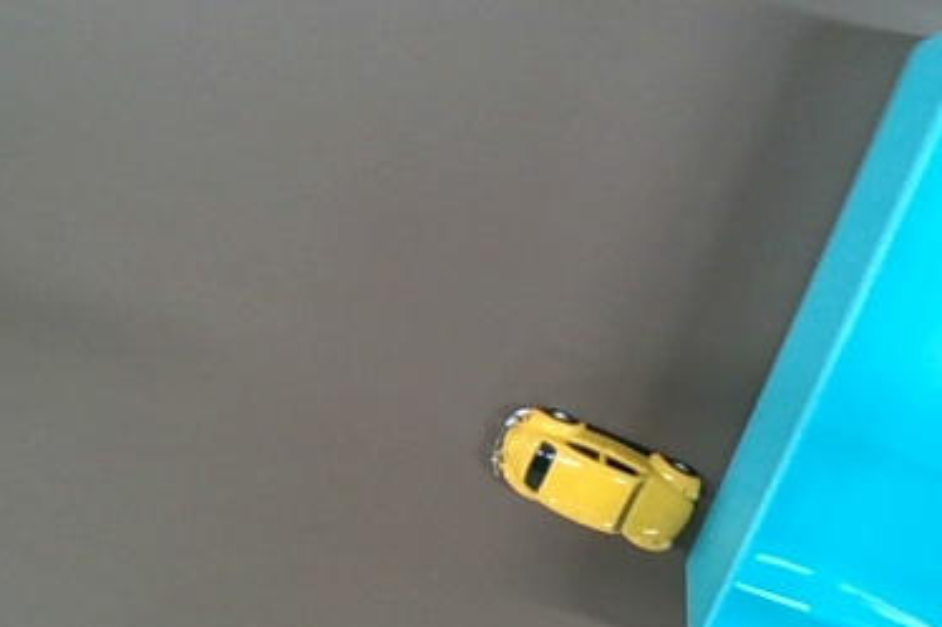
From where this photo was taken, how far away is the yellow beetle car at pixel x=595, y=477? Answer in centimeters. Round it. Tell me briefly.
The yellow beetle car at pixel x=595, y=477 sits 49 cm from the camera.
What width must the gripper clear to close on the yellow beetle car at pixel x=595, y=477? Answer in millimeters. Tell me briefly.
The yellow beetle car at pixel x=595, y=477 measures 47 mm across.
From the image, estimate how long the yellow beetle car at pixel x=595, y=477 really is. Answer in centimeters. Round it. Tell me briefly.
Judging from the image, the yellow beetle car at pixel x=595, y=477 is about 11 cm long.
